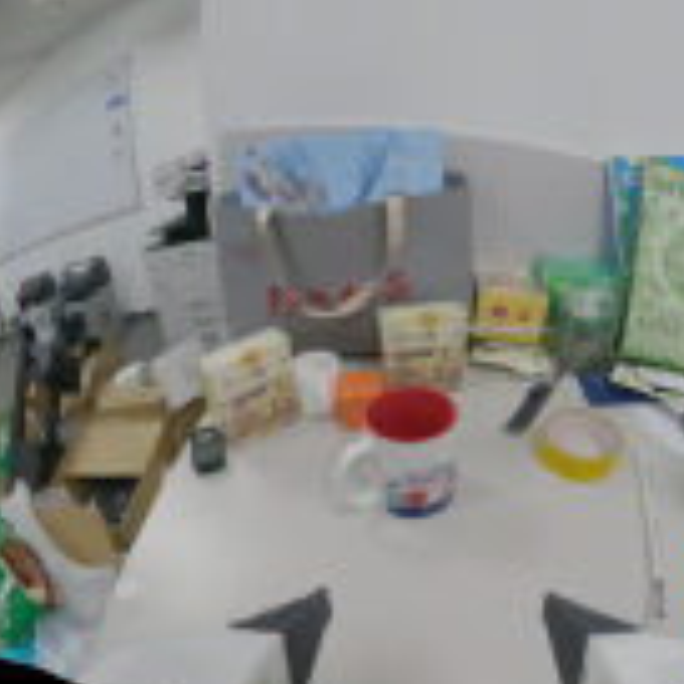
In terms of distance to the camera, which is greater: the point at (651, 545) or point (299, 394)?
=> point (299, 394)
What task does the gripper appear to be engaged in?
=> Possibly reaching for a mug
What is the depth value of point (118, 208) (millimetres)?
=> 2816
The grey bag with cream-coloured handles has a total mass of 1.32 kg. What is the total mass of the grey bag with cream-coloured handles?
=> 1.32 kg
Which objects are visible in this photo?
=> The photo shows mugs, small boxes, an orange block, a roll of yellow tape, a grey bag, a glass jar, cardboard boxes and a whiteboard, among other items.
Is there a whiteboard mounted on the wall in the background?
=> Yes, a whiteboard is mounted on the wall in the background.
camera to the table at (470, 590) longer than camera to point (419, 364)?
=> No
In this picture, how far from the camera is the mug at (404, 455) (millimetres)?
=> 334
